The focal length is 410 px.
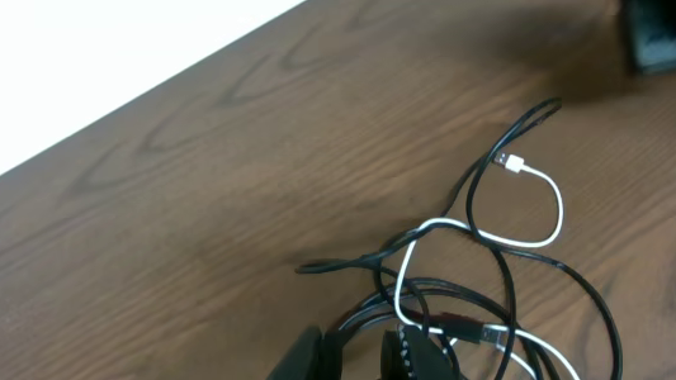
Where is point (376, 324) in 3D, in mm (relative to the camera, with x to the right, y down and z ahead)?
(32, 112, 338)

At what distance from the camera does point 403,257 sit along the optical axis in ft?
1.196

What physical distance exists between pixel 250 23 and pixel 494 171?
0.405m

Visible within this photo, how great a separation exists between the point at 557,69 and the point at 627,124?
10.0 cm

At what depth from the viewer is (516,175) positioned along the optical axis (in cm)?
38.5

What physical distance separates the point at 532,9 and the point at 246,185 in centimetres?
41.2

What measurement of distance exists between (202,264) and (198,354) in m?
0.086

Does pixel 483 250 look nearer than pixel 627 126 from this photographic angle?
Yes

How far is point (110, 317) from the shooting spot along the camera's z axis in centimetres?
39.6

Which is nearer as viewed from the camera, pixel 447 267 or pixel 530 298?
pixel 530 298

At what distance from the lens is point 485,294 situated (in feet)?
1.089

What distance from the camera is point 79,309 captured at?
1.339 feet

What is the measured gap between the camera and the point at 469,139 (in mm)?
419

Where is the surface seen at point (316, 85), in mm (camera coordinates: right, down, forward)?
(-26, -128, 513)

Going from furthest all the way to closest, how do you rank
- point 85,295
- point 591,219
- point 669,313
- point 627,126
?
point 85,295, point 627,126, point 591,219, point 669,313

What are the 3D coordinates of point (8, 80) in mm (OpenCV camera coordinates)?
(-369, -123, 485)

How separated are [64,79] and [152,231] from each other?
23.3cm

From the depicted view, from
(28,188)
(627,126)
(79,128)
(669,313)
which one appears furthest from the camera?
(79,128)

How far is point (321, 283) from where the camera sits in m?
0.369

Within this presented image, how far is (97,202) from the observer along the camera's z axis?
482 millimetres

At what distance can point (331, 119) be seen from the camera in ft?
1.560

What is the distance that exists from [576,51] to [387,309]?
365mm

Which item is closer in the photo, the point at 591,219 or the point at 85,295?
the point at 591,219
